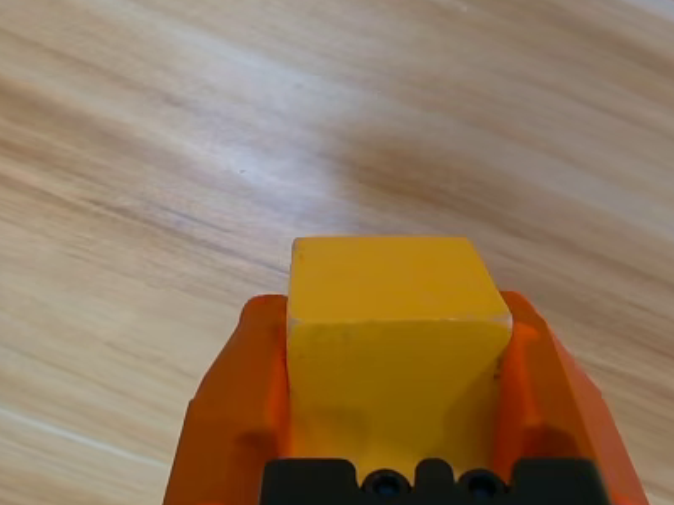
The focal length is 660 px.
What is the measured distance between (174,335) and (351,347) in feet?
0.446

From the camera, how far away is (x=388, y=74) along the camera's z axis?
203 mm

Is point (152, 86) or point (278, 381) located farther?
point (152, 86)

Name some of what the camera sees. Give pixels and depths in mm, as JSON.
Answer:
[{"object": "yellow cube", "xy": [396, 324], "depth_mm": 118}]

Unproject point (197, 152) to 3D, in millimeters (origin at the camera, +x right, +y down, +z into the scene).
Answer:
(-45, -32, 216)

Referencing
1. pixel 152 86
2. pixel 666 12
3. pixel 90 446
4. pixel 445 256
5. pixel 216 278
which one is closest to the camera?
pixel 445 256

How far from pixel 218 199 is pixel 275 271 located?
1.23 inches

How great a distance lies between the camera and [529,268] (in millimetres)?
220

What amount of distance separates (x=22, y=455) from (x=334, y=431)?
0.629 ft

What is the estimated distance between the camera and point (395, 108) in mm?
206

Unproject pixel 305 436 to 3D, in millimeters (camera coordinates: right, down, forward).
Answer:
(-6, 36, 128)

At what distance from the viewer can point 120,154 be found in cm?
21.9

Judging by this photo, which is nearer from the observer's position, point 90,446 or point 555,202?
point 555,202

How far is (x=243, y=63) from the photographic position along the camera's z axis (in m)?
0.206

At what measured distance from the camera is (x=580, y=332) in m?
0.227

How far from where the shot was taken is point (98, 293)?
0.237m

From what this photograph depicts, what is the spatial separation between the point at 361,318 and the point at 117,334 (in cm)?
15.1

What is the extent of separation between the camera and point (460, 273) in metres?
0.134
